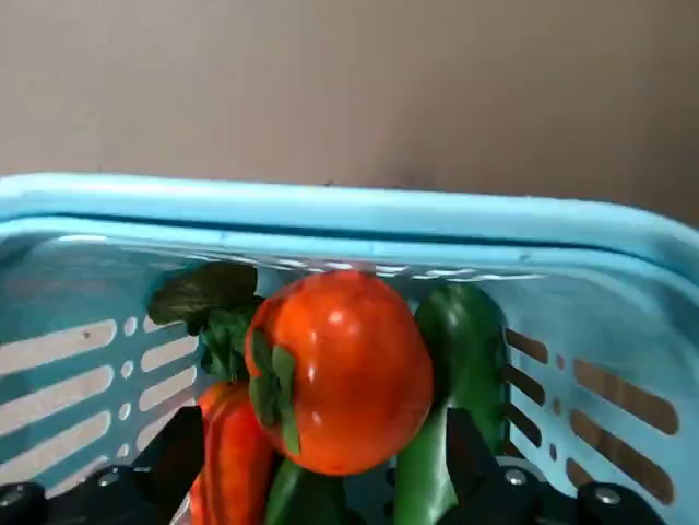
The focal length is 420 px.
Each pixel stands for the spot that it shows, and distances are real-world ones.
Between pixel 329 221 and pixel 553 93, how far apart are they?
19.6cm

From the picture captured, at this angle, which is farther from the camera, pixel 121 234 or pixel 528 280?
pixel 528 280

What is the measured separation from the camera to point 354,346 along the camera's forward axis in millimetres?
154

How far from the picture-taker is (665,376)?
0.320 ft

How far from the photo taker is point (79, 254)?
0.355 ft

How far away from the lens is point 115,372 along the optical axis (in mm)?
161

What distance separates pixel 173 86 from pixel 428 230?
0.210 m

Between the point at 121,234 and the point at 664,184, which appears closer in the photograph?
the point at 121,234

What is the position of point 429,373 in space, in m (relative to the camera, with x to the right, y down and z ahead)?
(0.033, 0.045, 0.175)

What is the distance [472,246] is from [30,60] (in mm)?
278

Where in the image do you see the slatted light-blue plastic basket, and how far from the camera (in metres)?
(415, 202), 0.080 metres

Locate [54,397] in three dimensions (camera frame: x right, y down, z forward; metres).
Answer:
(-0.095, 0.042, 0.134)

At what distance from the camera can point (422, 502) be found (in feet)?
0.628

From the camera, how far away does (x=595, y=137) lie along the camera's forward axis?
221 millimetres

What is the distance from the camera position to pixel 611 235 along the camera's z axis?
7.8 centimetres

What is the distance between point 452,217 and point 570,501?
7.3cm

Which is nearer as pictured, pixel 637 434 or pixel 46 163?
pixel 637 434

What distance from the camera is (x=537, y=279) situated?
124 millimetres
